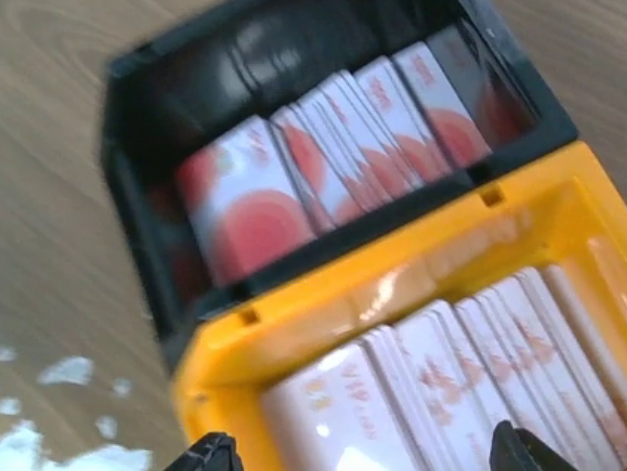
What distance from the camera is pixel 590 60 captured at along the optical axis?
0.270 m

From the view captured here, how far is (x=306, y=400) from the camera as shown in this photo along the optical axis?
24.3 centimetres

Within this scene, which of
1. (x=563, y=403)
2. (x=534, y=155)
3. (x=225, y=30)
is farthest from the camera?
(x=225, y=30)

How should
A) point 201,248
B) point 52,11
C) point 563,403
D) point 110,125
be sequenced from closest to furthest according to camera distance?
1. point 563,403
2. point 110,125
3. point 201,248
4. point 52,11

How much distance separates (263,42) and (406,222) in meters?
0.115

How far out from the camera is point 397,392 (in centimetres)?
23.2

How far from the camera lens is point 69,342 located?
0.301 metres

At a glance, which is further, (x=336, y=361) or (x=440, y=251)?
(x=336, y=361)

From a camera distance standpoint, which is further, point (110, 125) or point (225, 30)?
point (110, 125)

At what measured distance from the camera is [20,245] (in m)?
0.327

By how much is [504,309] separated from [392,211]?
0.249 ft

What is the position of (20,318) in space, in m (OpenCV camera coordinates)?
(-0.152, 0.044, 0.313)

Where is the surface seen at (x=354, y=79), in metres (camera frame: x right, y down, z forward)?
(0.020, -0.076, 0.286)

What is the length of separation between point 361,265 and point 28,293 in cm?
20.9

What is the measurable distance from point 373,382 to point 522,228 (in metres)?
0.086

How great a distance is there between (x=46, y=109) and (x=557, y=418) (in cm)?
31.6

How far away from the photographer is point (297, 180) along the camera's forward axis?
275mm

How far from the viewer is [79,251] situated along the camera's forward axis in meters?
0.315

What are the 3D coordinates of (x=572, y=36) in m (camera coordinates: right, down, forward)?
(0.126, -0.097, 0.276)

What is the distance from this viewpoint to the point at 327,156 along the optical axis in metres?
0.278

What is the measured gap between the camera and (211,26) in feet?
0.774

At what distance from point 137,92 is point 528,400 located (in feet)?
0.661

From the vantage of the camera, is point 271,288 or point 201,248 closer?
point 271,288
